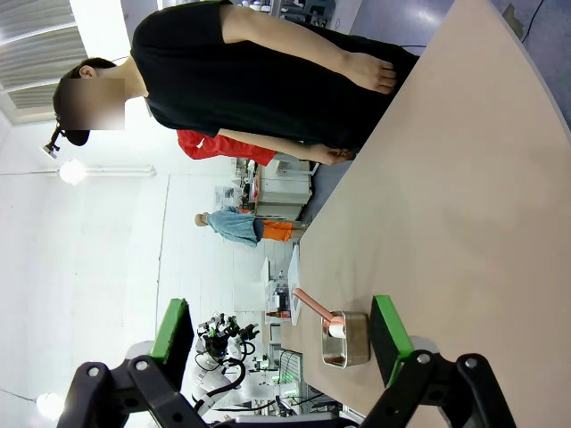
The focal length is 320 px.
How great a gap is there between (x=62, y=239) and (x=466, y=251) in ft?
17.09

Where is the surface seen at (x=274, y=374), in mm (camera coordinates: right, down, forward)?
(-124, 1477, 2861)

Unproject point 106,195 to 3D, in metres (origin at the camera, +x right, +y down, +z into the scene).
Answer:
(-2.871, -0.382, 4.594)

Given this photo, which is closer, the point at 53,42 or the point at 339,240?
the point at 339,240

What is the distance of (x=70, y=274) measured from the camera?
398.3 cm

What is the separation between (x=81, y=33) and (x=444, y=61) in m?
3.42

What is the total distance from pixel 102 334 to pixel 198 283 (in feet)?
5.50

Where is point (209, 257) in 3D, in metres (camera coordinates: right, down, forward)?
(-1.209, 0.581, 4.902)

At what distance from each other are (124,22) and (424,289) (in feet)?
10.88

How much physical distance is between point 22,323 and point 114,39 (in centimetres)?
401.2

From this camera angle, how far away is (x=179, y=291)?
14.916 ft

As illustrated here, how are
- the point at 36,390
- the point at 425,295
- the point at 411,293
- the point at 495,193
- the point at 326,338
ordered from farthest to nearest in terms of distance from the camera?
the point at 36,390, the point at 326,338, the point at 411,293, the point at 425,295, the point at 495,193

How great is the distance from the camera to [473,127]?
1.137 feet

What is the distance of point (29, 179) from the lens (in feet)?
13.41

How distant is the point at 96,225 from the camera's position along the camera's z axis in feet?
14.38

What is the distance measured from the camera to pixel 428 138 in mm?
449

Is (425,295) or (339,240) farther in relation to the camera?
(339,240)

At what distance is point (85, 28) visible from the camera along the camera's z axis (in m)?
2.33

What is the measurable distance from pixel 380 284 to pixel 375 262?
0.05 meters

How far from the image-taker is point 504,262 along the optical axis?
0.29 metres

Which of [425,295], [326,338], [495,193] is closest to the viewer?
[495,193]

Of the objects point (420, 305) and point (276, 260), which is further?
point (276, 260)

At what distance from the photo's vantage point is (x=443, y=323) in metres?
0.39
